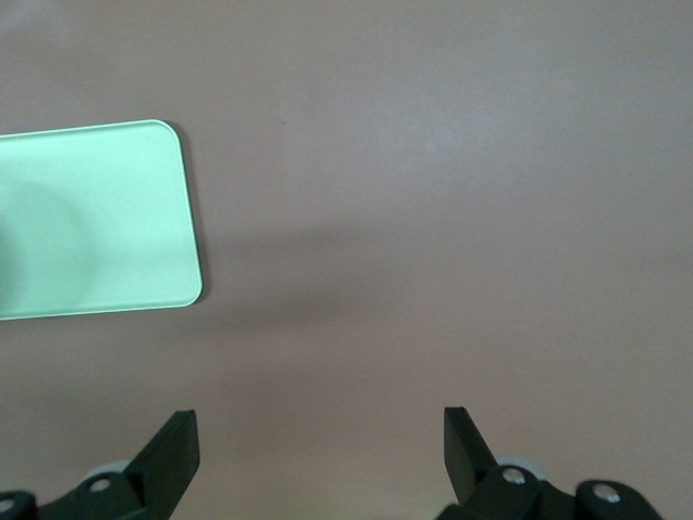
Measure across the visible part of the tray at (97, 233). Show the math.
True size: about 27.0 cm
Opposite edges: (88, 127), (101, 311)
Apparent size = sqrt((101 - 88)^2 + (311 - 127)^2) = 184 px
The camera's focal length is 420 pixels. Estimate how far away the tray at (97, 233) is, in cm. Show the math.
Distance from the camera = focal length * true size / apparent size = 420 * 27.0 / 184 = 61.6 cm
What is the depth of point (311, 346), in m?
0.628
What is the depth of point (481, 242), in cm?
58.2
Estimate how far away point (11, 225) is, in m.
0.611
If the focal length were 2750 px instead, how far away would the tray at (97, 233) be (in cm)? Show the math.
Distance from the camera = focal length * true size / apparent size = 2750 * 27.0 / 184 = 403.5 cm
